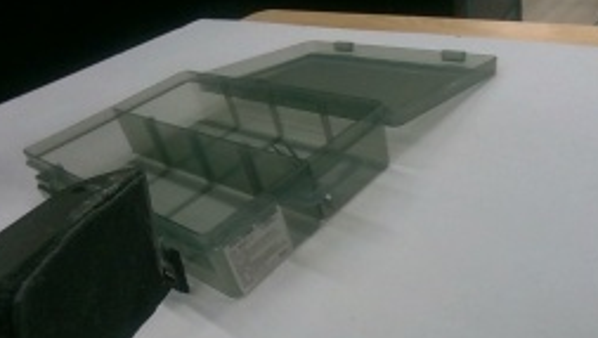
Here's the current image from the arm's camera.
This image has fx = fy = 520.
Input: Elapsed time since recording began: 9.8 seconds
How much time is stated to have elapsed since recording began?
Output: The stated elapsed time is 9.8 seconds.
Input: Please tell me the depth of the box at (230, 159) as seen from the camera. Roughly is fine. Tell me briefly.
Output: In camera coordinates, the box at (230, 159) has a depth of 31 cm.
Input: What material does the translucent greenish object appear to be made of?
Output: It appears to be made of plastic.
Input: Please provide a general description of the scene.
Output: An open, translucent storage box with divided compartments rests on a white surface, with a label on its near side. A dark object, probably part of the gripper, intrudes from the lower left. The background is mostly dark, with a light brown, wood-like edge visible at the top.
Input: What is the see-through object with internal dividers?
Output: It is a compartmentalised storage box with its lid open.
